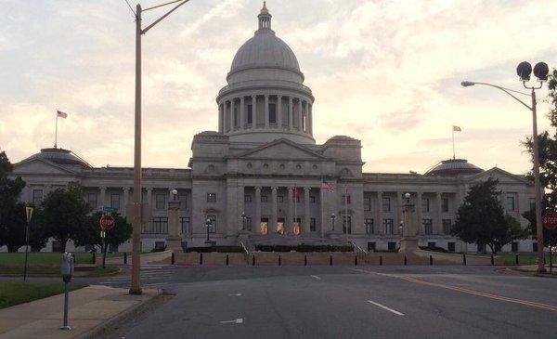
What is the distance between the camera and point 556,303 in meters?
15.6

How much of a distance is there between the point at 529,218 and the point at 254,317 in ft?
150

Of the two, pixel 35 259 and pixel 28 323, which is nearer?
pixel 28 323

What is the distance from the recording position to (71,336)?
10906 millimetres

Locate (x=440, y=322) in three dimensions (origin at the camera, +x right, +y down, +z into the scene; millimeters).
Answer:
(3233, 3057, 12016)

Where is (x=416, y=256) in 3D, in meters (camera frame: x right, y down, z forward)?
(14.01, 8.87, 61.19)

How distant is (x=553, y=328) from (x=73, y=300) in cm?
1284

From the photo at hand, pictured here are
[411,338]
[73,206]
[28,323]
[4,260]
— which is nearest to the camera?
[411,338]

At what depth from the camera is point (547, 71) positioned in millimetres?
34375

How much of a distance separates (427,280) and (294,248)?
43322 mm

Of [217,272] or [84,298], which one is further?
[217,272]

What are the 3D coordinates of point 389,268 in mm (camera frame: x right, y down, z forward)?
(7583, 6790, 41156)

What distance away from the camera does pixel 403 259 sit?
195 ft

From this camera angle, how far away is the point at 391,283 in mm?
23344

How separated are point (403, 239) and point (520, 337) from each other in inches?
2208

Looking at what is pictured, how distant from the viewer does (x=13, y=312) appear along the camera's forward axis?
567 inches

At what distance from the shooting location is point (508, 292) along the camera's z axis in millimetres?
19219

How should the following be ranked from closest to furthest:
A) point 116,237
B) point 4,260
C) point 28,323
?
point 28,323 < point 4,260 < point 116,237

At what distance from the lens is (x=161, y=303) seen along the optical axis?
60.0 feet

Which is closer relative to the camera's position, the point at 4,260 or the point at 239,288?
the point at 239,288

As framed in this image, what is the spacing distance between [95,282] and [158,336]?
1795 cm

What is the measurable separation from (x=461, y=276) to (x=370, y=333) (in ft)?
69.8

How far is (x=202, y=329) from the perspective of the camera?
40.0ft
